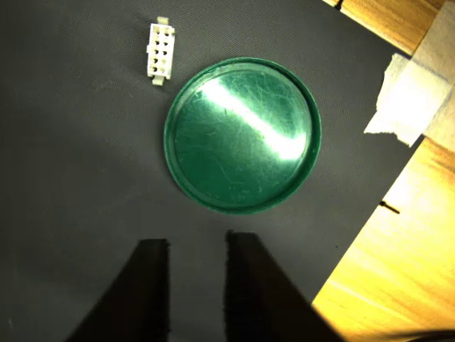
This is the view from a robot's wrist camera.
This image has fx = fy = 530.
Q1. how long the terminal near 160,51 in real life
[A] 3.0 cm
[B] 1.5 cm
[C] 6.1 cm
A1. A

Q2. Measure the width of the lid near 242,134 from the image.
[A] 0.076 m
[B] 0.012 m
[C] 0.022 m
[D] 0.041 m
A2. A

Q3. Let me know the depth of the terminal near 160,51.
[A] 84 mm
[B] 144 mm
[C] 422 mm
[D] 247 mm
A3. D

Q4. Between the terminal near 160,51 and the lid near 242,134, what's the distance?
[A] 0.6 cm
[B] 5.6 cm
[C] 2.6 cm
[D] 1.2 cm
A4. B

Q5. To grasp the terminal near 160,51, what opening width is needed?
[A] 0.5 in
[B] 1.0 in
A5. A

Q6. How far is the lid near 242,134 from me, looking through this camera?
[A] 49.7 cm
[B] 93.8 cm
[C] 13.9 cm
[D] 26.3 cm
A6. D

